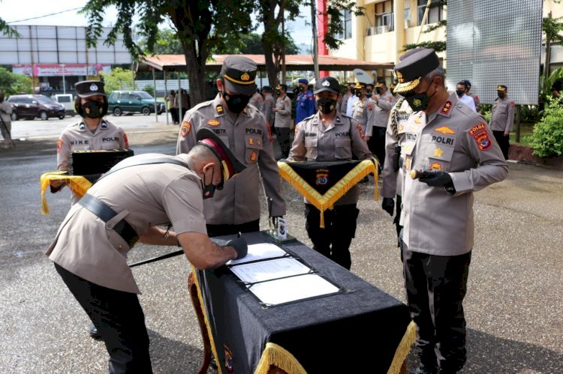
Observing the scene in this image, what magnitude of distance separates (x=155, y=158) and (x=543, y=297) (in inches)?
150

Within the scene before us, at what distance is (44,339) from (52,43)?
72.1 metres

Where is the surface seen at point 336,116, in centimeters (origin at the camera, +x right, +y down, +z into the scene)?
(54, -69, 538)

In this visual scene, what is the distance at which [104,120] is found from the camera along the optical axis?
17.6 feet

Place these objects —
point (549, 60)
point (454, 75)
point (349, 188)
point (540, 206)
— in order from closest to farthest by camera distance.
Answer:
point (349, 188)
point (540, 206)
point (454, 75)
point (549, 60)

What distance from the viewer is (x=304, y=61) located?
2681 cm

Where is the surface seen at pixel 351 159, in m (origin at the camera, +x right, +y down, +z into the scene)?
(0.70, -0.28, 5.48)

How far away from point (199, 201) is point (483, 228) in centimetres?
553

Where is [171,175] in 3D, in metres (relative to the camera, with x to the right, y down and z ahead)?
(-0.51, -0.06, 2.56)

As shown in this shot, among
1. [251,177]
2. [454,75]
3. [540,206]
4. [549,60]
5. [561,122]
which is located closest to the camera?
[251,177]

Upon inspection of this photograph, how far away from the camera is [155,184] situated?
2564mm

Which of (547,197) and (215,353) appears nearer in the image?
(215,353)

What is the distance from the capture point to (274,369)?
2.31m

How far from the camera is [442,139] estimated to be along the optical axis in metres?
3.29

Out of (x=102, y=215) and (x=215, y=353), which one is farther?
(x=215, y=353)

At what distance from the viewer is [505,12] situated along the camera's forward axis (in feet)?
44.5

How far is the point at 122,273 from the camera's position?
268 cm

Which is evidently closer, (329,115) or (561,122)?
(329,115)

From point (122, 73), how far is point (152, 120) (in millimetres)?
23071

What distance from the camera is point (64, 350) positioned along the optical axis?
162 inches

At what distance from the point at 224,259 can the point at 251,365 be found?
22.2 inches

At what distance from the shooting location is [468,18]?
48.5 ft

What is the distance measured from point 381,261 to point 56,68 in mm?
70792
